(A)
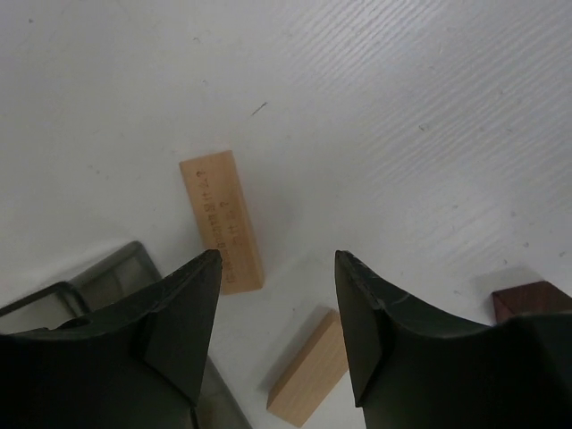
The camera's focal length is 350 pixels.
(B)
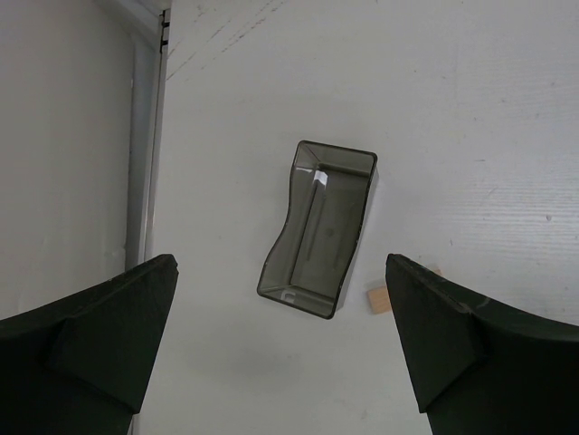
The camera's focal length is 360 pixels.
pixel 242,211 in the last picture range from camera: 43.6 cm
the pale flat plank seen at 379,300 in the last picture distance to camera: 35.9 cm
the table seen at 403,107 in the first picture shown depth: 17.0 cm
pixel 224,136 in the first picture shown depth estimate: 18.0 cm
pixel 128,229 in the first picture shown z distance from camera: 19.9 cm
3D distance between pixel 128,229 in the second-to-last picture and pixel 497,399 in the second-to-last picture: 19.8 cm
